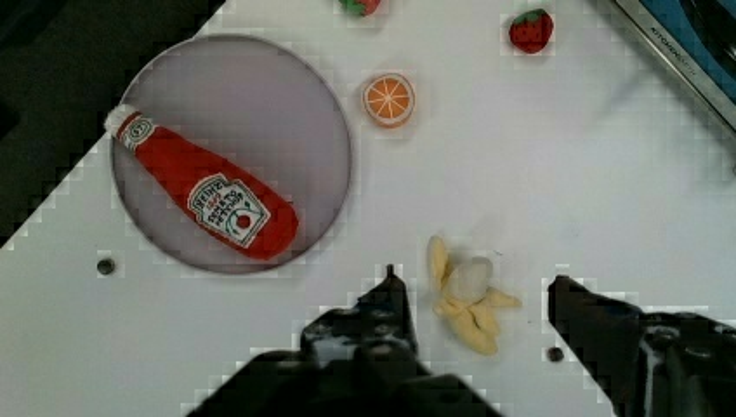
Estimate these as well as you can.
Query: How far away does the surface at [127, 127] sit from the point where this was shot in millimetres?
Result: Around 546 mm
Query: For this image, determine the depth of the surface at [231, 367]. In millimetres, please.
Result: Around 576 mm
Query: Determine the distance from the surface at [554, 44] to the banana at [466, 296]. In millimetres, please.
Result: Around 289 mm
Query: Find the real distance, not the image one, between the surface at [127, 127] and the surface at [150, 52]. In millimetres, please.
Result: Around 848 mm
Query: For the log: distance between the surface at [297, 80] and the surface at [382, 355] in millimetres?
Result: Around 504 mm
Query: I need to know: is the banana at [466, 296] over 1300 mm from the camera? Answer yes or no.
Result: No
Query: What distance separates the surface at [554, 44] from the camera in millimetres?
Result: Around 584 mm
